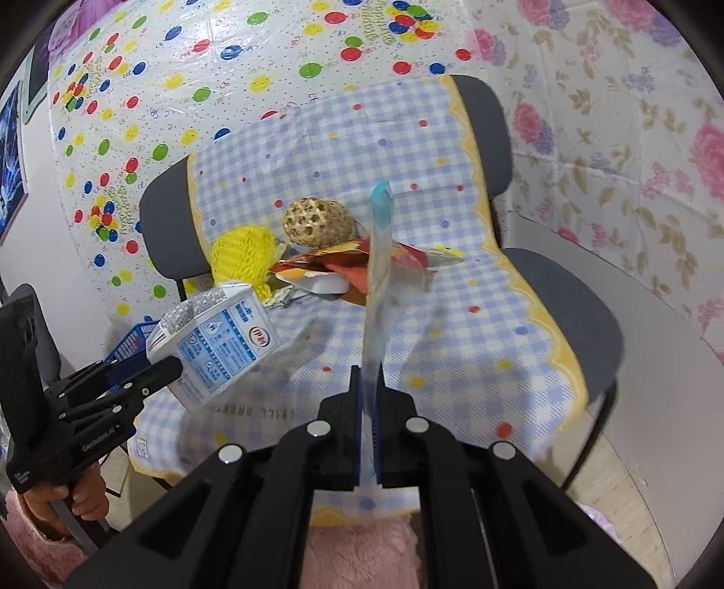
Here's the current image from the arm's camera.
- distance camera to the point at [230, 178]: 18 in.
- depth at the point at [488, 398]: 9 in.
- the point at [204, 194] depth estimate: 19 in.
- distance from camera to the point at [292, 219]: 14 in.
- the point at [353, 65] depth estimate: 19 in.
